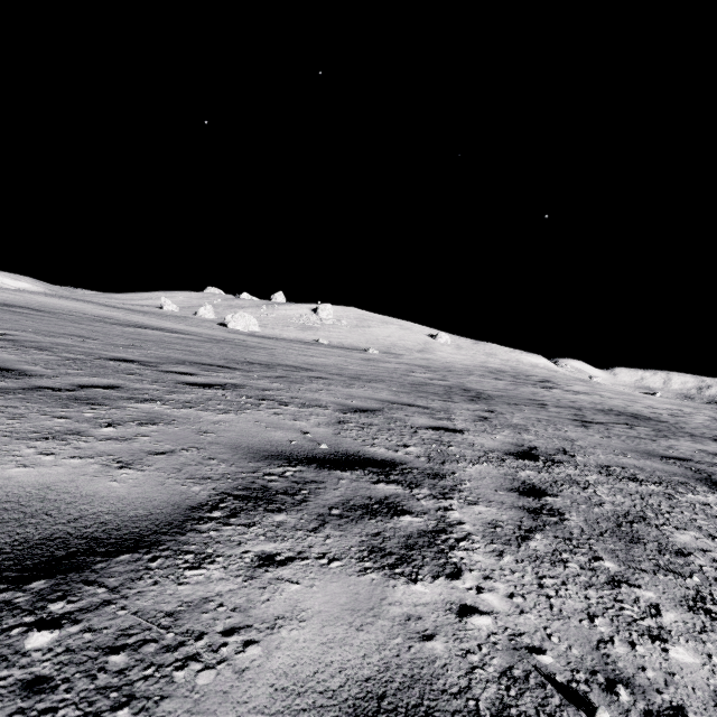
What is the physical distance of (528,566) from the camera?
155 cm

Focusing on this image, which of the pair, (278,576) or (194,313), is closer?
(278,576)

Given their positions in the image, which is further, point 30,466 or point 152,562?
point 30,466

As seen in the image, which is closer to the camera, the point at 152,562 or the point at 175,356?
the point at 152,562

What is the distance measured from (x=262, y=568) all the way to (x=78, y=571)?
0.54 meters

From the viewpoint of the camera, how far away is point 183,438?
8.18ft

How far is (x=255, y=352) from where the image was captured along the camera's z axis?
15.3 metres

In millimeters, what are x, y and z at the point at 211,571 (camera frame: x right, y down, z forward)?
(-486, 704, 1183)

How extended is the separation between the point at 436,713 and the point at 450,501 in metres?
1.38

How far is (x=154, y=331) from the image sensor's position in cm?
1708

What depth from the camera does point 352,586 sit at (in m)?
1.23

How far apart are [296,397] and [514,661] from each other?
4.44 meters

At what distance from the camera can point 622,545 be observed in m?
1.93

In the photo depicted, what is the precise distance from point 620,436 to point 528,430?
3.02 meters

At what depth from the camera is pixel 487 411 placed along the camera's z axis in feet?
25.5

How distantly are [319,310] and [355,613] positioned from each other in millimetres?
70355

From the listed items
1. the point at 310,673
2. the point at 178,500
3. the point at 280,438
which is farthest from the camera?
the point at 280,438

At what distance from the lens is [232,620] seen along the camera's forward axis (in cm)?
100

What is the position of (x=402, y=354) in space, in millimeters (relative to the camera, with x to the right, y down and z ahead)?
(6129, -543, 49656)

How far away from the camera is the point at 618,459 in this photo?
4.55 m

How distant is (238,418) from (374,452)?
133 centimetres

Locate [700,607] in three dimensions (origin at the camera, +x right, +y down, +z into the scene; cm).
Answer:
(138, 100, 145)

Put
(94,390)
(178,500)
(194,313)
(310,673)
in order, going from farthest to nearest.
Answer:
(194,313) > (94,390) > (178,500) > (310,673)
